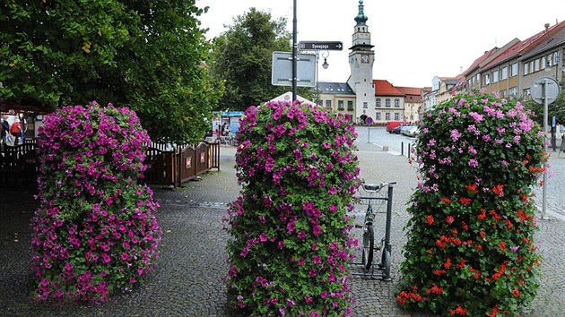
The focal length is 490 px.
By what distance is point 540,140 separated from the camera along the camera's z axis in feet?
13.6

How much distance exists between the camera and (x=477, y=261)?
14.0ft

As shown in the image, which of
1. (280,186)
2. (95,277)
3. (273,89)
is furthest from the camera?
(273,89)

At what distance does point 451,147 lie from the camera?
4230mm

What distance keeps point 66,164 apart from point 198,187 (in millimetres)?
9280

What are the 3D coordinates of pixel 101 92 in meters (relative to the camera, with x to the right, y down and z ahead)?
(-3.11, -1.13, 8.50)

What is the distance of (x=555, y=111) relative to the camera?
3350cm

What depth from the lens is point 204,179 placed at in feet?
51.6

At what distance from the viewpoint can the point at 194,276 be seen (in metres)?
5.57

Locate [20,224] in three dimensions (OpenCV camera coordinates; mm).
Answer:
(-4433, 1114, 8359)

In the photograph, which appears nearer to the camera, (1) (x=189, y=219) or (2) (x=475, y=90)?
(2) (x=475, y=90)

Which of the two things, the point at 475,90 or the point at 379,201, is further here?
the point at 379,201

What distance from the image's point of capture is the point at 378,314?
14.7ft

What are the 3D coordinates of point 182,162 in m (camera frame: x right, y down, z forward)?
(-2.78, 0.11, 13.73)

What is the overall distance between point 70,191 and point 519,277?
13.4 feet

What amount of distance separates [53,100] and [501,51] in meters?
79.7

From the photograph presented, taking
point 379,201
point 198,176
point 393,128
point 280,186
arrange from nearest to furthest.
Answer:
point 280,186 < point 379,201 < point 198,176 < point 393,128

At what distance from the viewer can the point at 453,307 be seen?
4340 mm

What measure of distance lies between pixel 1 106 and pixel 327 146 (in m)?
8.61

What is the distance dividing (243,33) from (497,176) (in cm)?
3009

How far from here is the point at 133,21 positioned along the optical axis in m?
8.02

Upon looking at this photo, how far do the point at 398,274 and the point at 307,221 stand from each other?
2.30 m

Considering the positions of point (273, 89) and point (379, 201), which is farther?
point (273, 89)
